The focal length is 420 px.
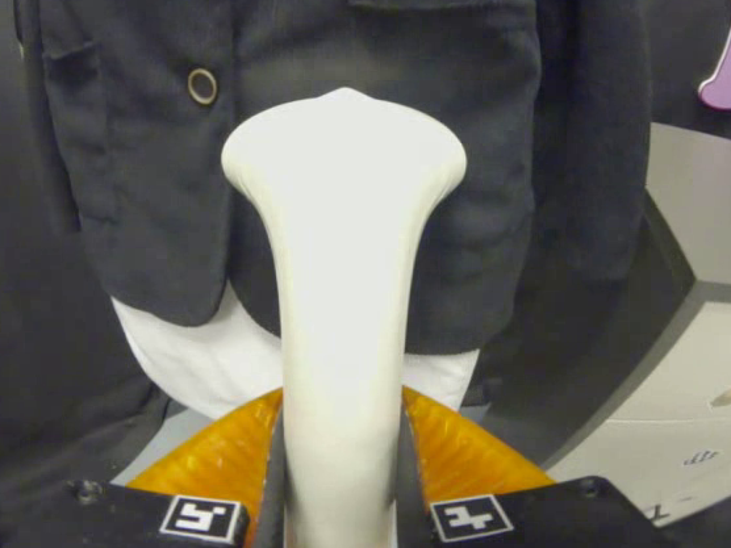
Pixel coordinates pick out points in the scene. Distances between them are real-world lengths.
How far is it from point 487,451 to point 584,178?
0.645 feet

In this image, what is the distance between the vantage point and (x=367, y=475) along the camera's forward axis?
0.102 metres

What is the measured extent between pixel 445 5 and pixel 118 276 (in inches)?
12.58

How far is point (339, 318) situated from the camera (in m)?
0.123

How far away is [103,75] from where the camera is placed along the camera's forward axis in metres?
0.206

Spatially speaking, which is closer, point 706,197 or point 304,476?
point 304,476

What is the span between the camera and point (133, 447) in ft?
3.969

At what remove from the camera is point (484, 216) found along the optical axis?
215mm

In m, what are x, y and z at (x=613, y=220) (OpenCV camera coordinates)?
(0.150, -0.032, 0.222)

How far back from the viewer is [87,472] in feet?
3.349

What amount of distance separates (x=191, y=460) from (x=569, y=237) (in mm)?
252

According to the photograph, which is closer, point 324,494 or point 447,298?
point 324,494

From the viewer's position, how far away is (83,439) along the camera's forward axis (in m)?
1.052

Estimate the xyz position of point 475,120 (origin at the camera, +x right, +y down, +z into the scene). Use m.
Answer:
(0.056, -0.086, 0.193)

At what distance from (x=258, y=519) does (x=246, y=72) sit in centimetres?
22.5

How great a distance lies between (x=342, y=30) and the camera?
6.97 inches

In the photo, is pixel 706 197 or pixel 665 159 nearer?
pixel 706 197
